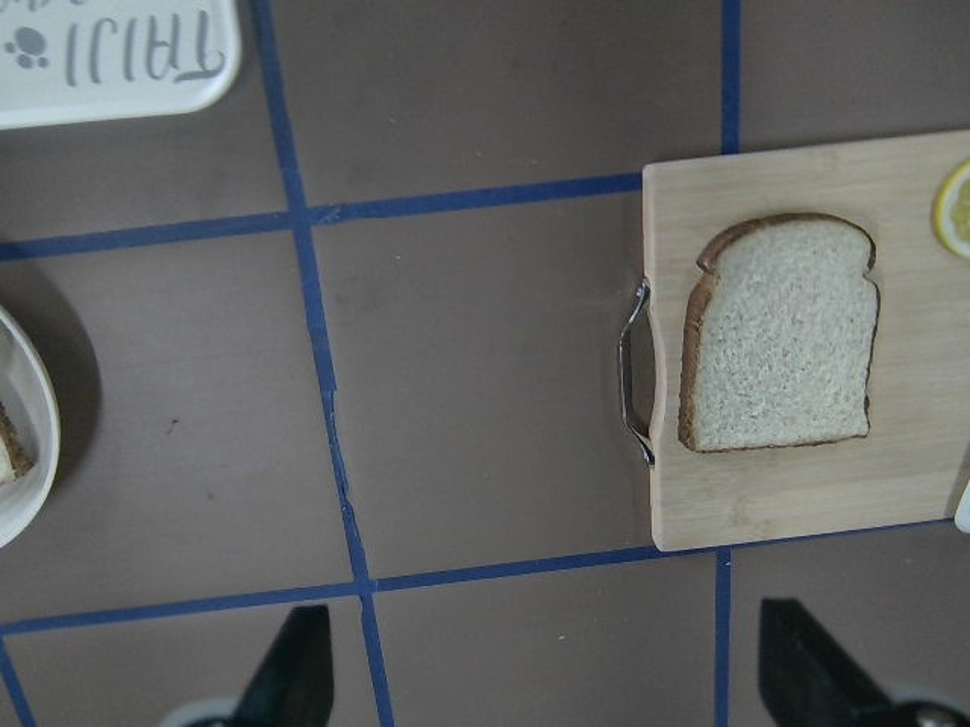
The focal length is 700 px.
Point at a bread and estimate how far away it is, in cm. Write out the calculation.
Location: (782, 306)
Endpoints: (775, 445), (786, 213)
Apparent size = √((786 - 775)² + (445 - 213)²) = 232 px
Real size ≈ 13.2 cm
Depth = focal length × real size / apparent size = 700 × 13.2 / 232 = 39.8 cm
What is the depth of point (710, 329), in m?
0.39
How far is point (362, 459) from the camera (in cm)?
42.8
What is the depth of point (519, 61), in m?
0.36
